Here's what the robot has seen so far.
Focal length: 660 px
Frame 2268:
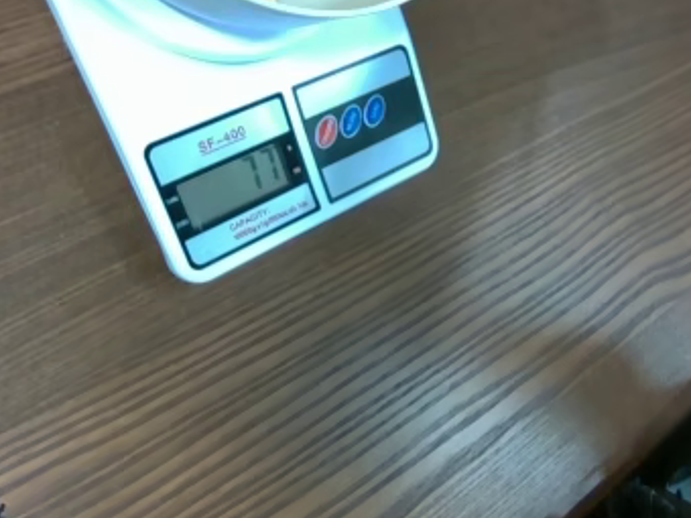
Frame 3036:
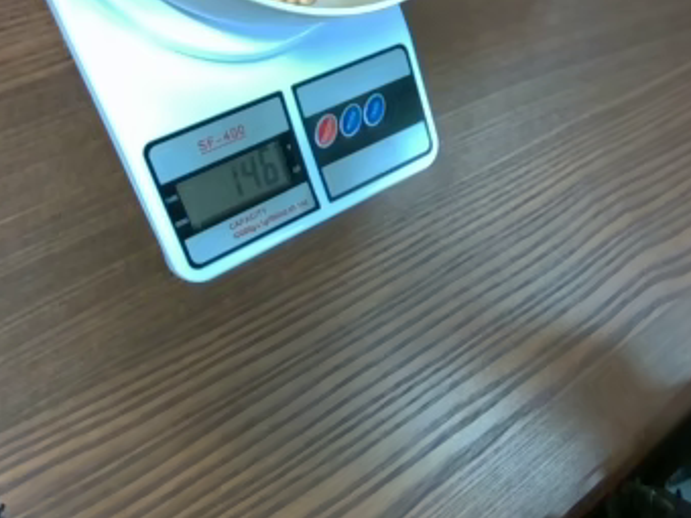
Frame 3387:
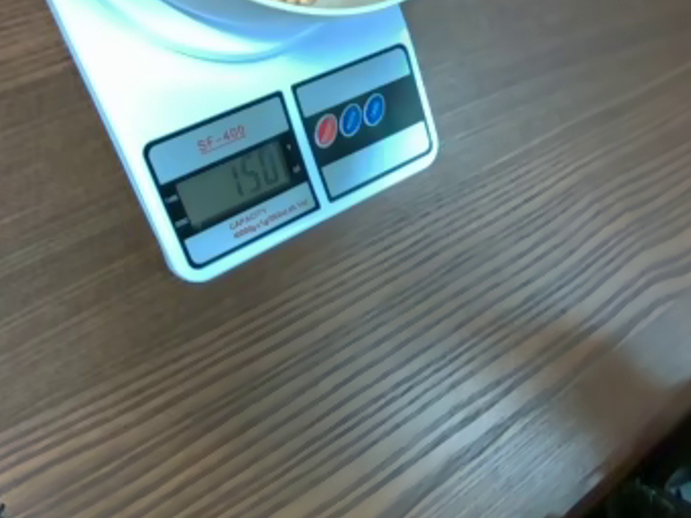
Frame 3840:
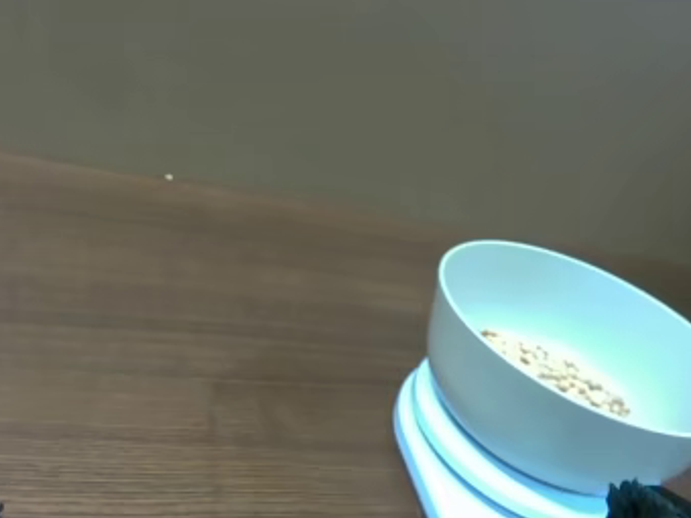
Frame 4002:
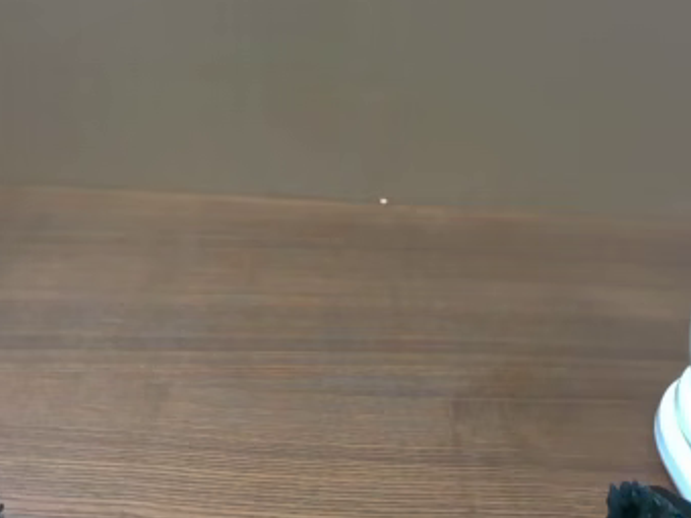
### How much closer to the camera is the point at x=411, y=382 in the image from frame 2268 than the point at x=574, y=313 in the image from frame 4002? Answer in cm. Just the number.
12.6

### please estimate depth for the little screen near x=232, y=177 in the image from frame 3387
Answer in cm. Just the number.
27.6

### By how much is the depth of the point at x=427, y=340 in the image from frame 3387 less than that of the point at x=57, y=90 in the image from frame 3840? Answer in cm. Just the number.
18.6

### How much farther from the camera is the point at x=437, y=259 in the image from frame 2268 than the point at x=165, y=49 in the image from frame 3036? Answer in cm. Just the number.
10.3

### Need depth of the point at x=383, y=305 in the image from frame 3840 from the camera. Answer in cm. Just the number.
51.7

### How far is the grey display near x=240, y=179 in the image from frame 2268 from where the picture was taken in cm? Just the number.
28.0

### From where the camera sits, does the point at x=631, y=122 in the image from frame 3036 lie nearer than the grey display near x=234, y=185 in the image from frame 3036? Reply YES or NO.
NO.

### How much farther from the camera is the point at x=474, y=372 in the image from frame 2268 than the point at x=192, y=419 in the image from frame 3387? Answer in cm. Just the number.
8.5

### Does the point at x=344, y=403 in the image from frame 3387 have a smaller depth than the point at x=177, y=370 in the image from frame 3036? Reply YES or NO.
NO.

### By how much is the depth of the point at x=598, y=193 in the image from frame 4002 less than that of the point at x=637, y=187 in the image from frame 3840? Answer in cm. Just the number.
11.8

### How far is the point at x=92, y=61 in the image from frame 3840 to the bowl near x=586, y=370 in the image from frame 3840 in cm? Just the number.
44.1

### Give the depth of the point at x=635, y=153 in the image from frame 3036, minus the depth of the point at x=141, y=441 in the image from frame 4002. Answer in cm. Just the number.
11.1

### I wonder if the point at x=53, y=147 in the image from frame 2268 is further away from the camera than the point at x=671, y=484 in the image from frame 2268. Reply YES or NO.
NO.

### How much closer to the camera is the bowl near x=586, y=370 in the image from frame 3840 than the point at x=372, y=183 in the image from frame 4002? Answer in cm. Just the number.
21.5

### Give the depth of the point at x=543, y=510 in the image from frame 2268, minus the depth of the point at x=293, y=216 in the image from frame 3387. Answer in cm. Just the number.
10.6

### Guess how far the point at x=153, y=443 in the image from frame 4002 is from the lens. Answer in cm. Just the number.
33.0

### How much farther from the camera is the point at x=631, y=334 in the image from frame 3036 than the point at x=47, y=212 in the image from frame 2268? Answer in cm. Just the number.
18.3

